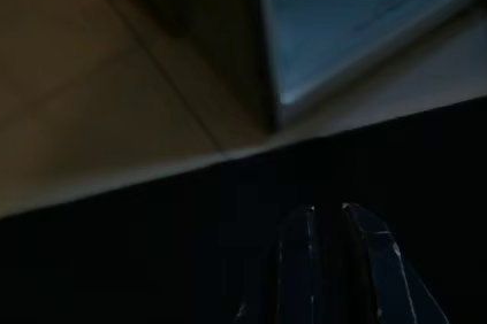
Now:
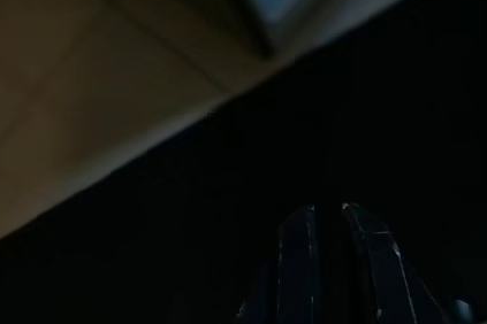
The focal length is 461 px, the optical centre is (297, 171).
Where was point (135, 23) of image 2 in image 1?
[156, 67]
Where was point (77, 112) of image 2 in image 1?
[73, 131]
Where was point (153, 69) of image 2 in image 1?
[160, 113]
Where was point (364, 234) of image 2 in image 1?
on the gripper
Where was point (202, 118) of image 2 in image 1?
[192, 171]
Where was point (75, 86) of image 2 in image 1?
[79, 107]
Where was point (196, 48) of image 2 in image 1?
[206, 106]
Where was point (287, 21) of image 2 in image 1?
[299, 107]
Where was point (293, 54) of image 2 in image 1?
[295, 137]
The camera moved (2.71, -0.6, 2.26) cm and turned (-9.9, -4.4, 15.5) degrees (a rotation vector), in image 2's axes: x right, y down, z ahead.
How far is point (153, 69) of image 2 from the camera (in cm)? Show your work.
In image 1: (160, 113)
Lens distortion: small
Without the rotation = (160, 113) rotated by (9.9, 4.4, -15.5) degrees = (173, 68)
Parallax in x = 173 - 153 = 20 px
Pixels from centre = 173 - 297 = -124 px
Depth = (focal length · move right - pixels from centre · move ahead) / parallax = (461 · 2.71 - (-124) · 2.26) / 20 = (1249.31 - (-280.24)) / 20 = 1529.55 / 20 = 76.5 cm
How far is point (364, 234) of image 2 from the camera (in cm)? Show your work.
In image 1: it moves with the camera, so can't triangulate
Depth by eye ≈ 8.7 cm
